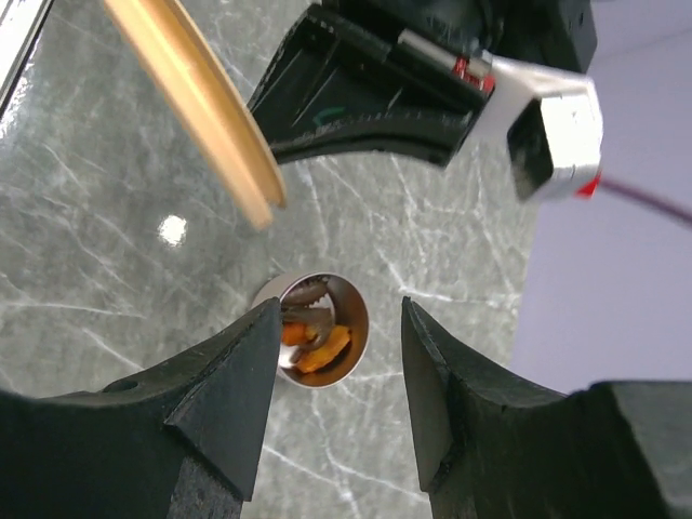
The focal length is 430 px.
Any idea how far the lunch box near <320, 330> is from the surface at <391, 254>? 6.0 inches
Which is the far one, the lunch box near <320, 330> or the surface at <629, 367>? the surface at <629, 367>
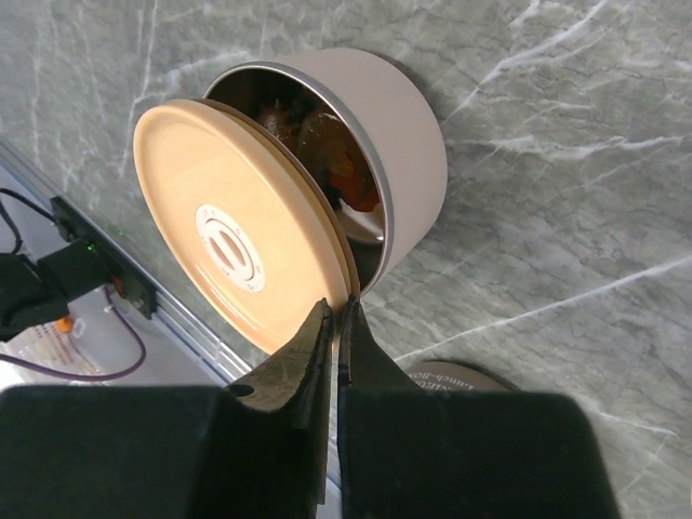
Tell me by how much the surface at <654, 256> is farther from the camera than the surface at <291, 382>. 3.7 inches
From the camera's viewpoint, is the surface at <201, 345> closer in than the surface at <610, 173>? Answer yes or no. no
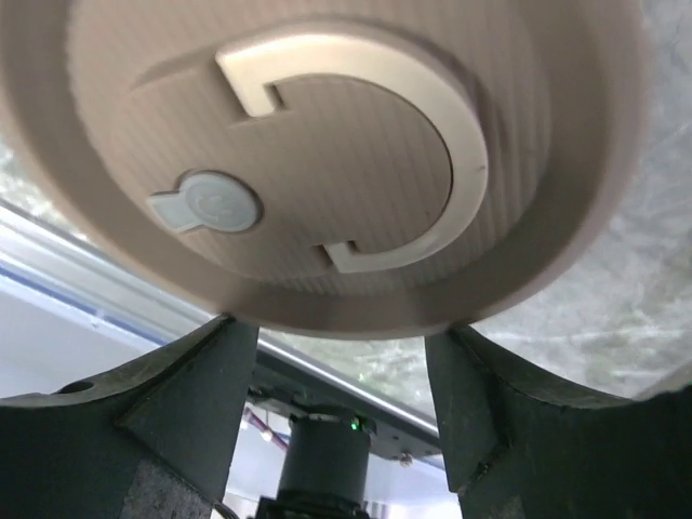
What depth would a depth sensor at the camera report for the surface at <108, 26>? 2.5 inches
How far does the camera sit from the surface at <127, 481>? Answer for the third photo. 2.7 inches
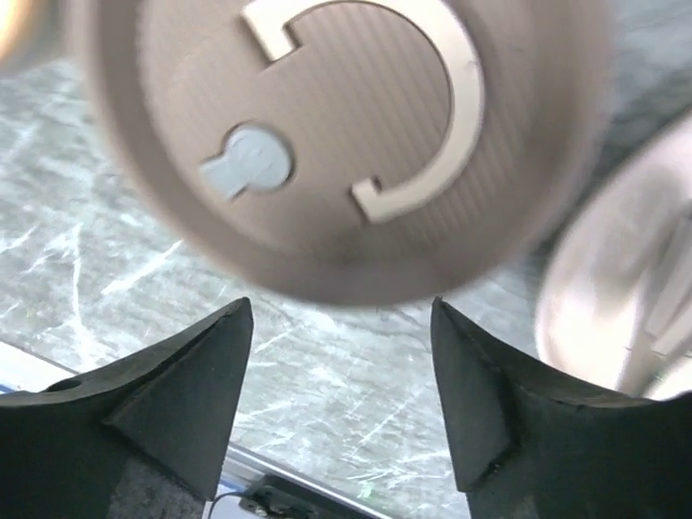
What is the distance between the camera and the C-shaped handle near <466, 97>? 3.4 inches
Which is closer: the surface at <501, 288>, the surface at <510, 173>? the surface at <510, 173>
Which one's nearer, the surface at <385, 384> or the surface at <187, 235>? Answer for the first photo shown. the surface at <187, 235>
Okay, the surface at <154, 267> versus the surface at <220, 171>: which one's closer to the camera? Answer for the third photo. the surface at <220, 171>
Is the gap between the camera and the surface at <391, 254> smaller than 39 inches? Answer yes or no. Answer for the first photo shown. yes
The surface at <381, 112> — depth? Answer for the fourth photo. 3.6 inches
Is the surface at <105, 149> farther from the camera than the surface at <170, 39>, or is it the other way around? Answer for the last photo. the surface at <105, 149>
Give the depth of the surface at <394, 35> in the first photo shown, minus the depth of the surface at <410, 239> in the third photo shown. 4.4 inches
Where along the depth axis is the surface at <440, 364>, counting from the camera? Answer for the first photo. 3.5 inches
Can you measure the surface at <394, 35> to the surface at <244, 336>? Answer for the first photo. 6.6 inches
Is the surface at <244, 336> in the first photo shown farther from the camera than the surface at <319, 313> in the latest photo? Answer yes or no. no
